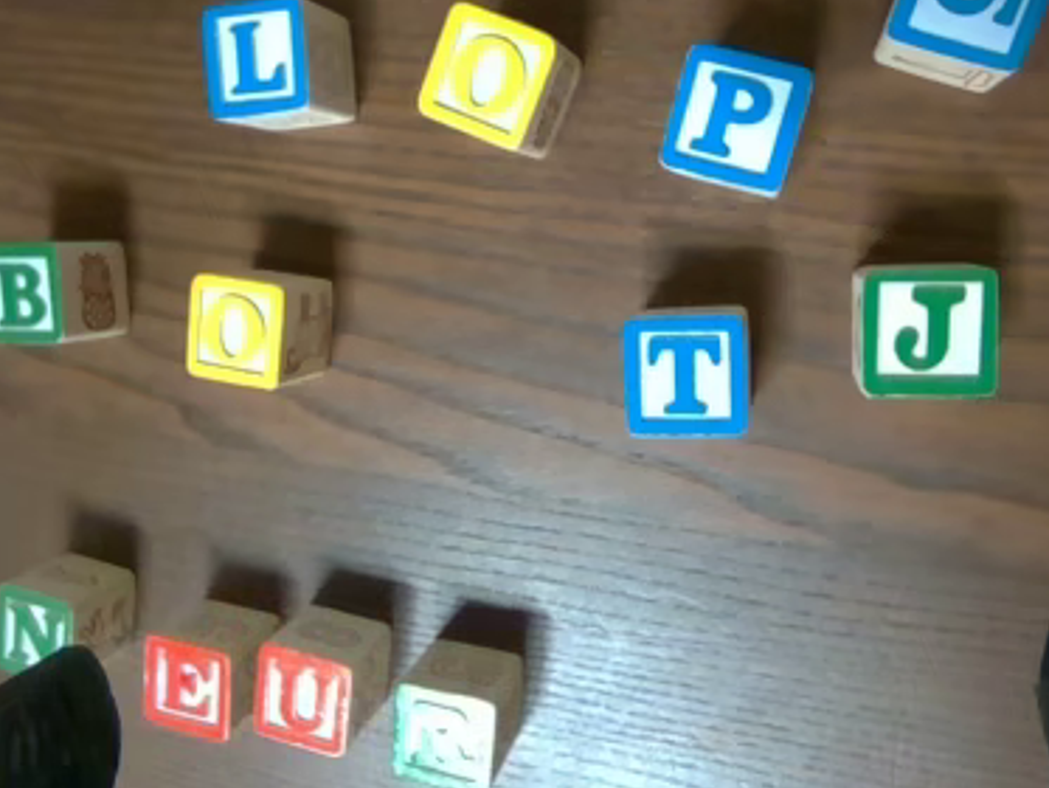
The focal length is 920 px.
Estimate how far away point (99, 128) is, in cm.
29.4
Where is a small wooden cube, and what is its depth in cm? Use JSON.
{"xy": [66, 606], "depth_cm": 28.8}
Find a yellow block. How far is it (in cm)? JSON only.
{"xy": [234, 305], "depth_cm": 25.7}
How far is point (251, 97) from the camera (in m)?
0.25
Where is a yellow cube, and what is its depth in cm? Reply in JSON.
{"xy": [504, 77], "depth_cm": 22.9}
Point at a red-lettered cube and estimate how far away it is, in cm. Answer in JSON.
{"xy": [203, 654], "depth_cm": 27.6}
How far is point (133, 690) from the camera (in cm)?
32.3
